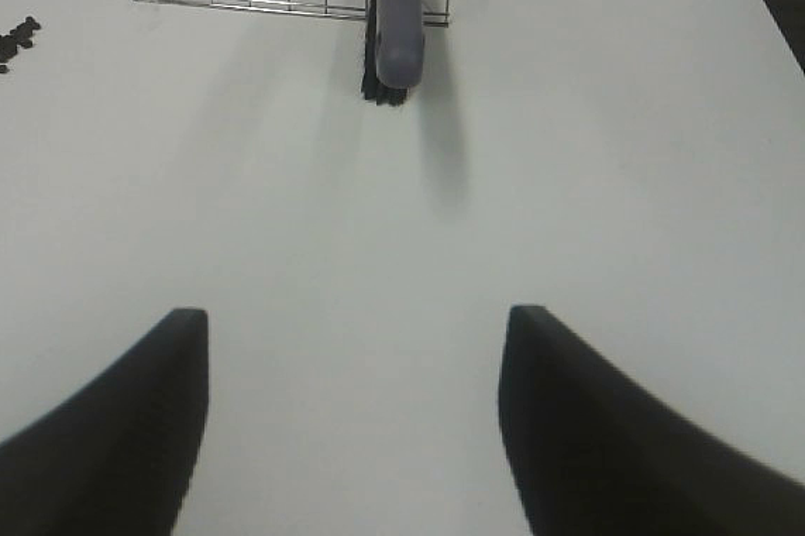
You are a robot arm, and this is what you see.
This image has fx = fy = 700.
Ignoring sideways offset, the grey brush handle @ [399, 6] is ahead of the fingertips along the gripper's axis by 31.8 cm.
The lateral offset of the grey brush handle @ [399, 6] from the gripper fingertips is 3.3 cm to the right.
